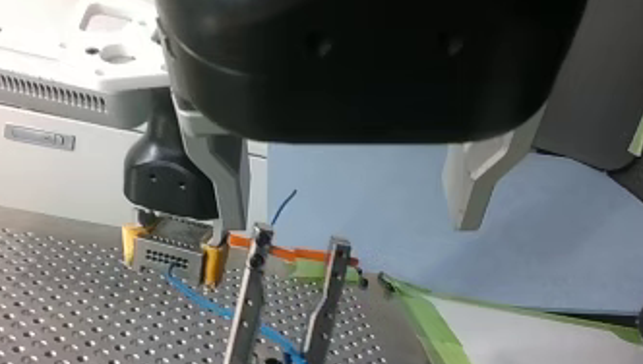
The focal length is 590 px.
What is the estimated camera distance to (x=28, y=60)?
0.244 meters

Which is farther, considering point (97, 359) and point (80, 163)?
point (80, 163)

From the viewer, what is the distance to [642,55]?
3.556ft

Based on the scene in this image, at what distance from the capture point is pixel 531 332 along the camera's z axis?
636 mm

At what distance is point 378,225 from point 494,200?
0.779 feet

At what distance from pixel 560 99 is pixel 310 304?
80.1 cm

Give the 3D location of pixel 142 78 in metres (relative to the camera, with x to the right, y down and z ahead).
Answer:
(-0.073, -0.042, 0.240)

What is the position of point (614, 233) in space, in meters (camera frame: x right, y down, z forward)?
(0.448, 0.079, 0.914)

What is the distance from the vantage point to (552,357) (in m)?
0.585

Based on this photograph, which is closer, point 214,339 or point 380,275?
point 214,339

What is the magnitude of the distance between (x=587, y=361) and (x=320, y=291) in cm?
28.1

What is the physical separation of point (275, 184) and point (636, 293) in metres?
0.521

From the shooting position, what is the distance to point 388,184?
964 mm

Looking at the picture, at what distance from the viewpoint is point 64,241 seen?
1.843 feet

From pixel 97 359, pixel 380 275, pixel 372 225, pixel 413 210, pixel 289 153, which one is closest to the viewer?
pixel 97 359

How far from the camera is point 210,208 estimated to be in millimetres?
338

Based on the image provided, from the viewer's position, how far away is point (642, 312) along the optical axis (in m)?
0.738
